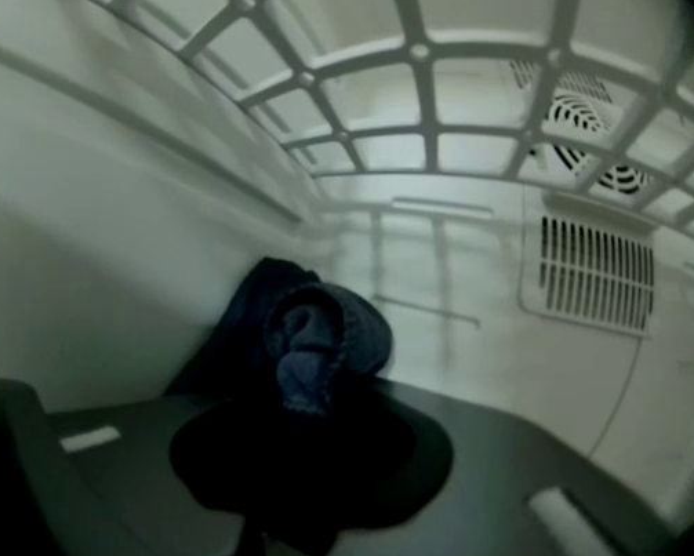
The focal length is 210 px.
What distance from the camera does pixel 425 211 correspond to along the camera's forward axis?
114 mm

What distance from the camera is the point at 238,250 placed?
0.265ft

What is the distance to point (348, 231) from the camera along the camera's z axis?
0.422 ft

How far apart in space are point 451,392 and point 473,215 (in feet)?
0.303

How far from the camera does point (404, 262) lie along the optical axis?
11.5cm

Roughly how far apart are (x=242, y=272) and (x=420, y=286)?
9.3 cm

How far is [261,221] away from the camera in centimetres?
9.1

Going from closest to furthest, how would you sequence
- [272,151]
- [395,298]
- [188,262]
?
[188,262] < [272,151] < [395,298]

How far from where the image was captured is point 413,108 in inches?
4.88

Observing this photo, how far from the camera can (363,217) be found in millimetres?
127

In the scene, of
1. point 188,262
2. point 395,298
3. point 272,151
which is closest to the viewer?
point 188,262

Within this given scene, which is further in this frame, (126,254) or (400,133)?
(400,133)

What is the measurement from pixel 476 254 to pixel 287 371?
0.108 m

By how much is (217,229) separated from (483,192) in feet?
0.444

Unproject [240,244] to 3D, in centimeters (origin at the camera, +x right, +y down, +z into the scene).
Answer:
(-4.6, -1.4, 8.2)

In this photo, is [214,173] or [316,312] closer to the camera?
[214,173]

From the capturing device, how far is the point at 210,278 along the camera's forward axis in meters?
0.070

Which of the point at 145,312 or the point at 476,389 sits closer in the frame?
the point at 145,312

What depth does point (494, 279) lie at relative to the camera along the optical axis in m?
0.098

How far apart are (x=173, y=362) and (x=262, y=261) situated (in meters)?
0.065

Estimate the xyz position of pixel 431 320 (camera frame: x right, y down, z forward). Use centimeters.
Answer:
(4.4, 2.2, 10.6)

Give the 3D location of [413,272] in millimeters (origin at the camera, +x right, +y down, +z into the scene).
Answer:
(36, -3, 112)

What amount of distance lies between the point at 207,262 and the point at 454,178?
0.135 meters
